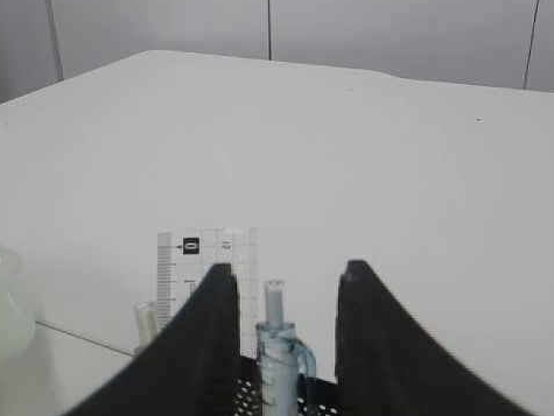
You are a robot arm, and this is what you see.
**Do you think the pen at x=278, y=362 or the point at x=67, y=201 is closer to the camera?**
The pen at x=278, y=362

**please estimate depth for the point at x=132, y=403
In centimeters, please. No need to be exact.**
7 cm

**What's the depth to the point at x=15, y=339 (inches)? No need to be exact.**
11 in

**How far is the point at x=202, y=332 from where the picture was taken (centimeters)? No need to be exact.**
9 cm

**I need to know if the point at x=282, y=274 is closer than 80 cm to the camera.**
Yes

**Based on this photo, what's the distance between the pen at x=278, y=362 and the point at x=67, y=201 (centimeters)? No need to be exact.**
42 cm

